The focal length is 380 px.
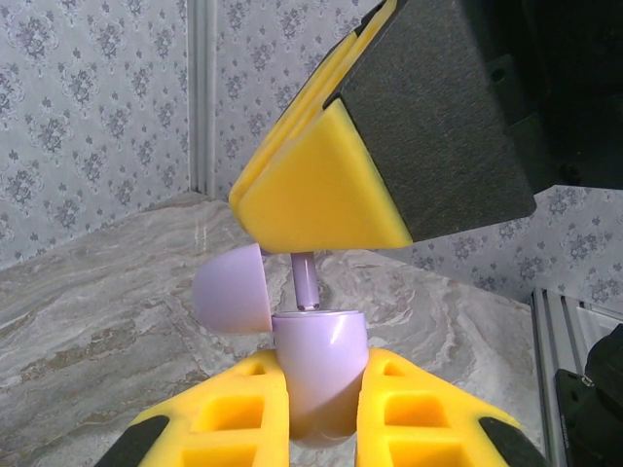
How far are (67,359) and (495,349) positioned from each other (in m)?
0.530

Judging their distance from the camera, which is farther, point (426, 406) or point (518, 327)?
point (518, 327)

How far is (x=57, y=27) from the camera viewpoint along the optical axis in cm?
52.8

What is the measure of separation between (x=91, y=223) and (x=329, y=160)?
713mm

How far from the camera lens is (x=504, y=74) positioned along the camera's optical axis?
0.284 ft

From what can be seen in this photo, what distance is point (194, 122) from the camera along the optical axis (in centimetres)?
82.0

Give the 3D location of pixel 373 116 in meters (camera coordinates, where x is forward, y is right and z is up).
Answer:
(0.076, 0.011, 0.024)

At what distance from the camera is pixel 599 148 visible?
0.088 m

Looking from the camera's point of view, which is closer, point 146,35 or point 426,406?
point 426,406

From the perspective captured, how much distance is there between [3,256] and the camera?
0.549m

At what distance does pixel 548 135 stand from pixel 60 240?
714 mm

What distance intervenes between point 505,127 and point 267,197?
0.181 feet

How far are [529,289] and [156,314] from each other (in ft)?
2.051

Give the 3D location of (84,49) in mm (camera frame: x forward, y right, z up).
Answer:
(569, -350, 279)

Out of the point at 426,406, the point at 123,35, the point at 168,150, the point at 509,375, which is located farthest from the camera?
the point at 168,150

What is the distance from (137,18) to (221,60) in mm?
174

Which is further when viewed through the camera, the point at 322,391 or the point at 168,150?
the point at 168,150

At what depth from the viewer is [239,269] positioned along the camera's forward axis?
0.081 meters

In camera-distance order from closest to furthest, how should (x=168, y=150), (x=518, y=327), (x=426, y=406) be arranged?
(x=426, y=406), (x=518, y=327), (x=168, y=150)

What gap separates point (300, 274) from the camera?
9.5cm

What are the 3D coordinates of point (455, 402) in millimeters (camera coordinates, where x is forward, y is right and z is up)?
(66, 24, -29)

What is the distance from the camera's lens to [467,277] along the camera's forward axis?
2.390 ft

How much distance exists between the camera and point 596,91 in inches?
3.24
